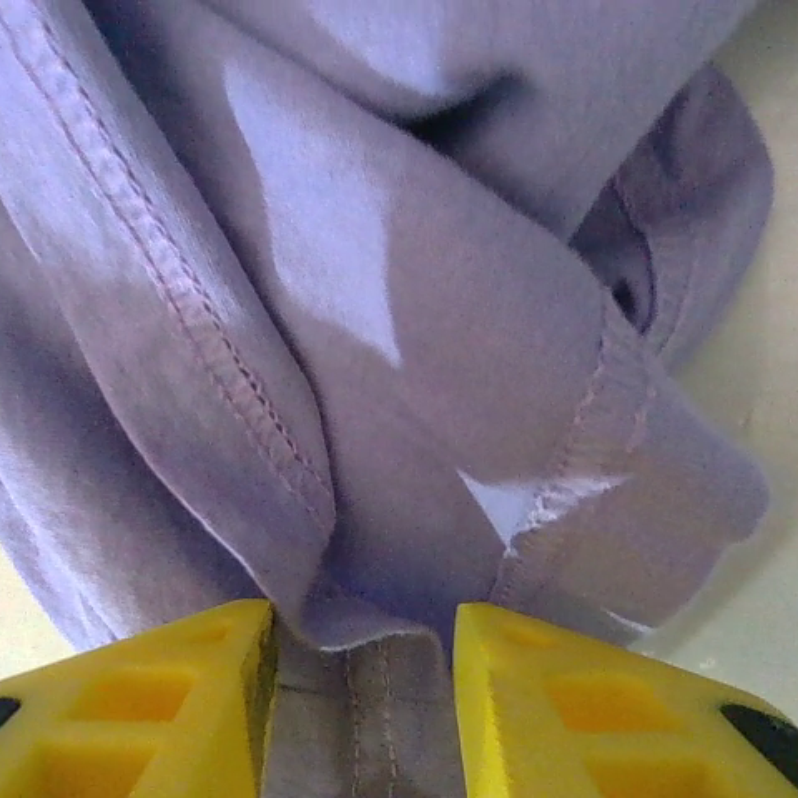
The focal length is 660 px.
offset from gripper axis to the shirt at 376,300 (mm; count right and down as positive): [1, -48]
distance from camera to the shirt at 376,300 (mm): 76
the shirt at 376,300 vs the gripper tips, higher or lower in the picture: higher
